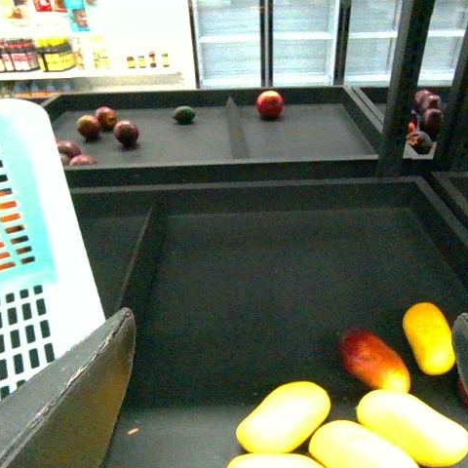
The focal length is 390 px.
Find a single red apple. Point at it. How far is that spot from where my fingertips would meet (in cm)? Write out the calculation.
Where the fingertips would meet: pixel (292, 325), depth ≈ 10.0 cm
Single red apple: pixel (269, 103), depth ≈ 140.3 cm
Forward = object depth - fingertip depth = 140.3 - 10.0 = 130.3 cm
Right of the fingertips ≈ 2.1 cm
Down from the fingertips ≈ -51.1 cm
Distance = √(forward² + right² + down²) = √(130.3² + 2.1² + (-51.1)²) = 140.0 cm
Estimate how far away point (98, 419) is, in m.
0.083
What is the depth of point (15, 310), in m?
0.392
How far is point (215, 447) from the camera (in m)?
0.465
